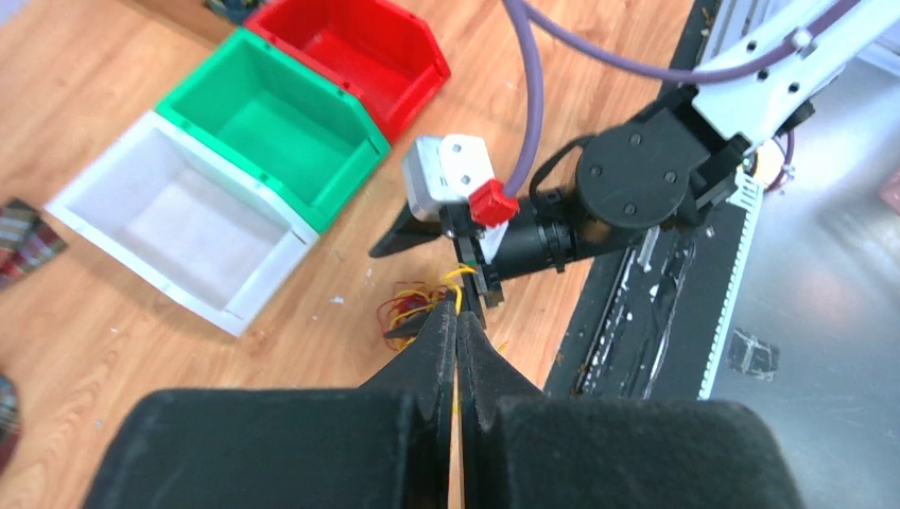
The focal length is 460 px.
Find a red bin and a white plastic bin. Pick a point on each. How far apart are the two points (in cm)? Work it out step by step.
Red bin: at (358, 39), depth ≈ 54.3 cm
White plastic bin: at (163, 204), depth ≈ 46.4 cm
Offset in the image plane ≈ 27.4 cm
Depth offset = 54.3 - 46.4 = 7.9 cm
Straight-line distance = √(offset in the image plane² + depth offset²) = √(27.4² + 7.9²) = 28.5 cm
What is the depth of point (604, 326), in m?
0.494
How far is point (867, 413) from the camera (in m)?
0.498
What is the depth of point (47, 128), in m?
0.473
